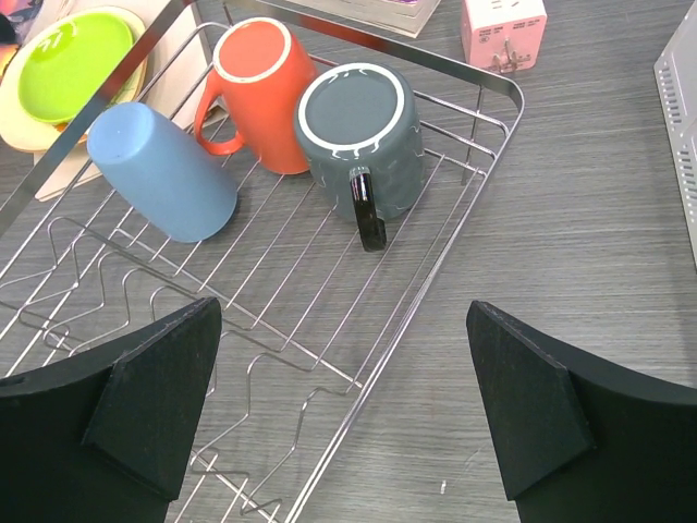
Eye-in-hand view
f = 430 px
- Is it the dark grey mug at column 356, row 117 or the light blue mug at column 156, row 166 that is closer to the gripper's fingertips?
- The dark grey mug
- From the camera's view, is the gripper positioned to the right of the orange mug at column 263, row 71?
- Yep
- Picture-wise, does getting the light blue mug at column 156, row 166 to the orange mug at column 263, row 71 require moving it down or up?
- Up
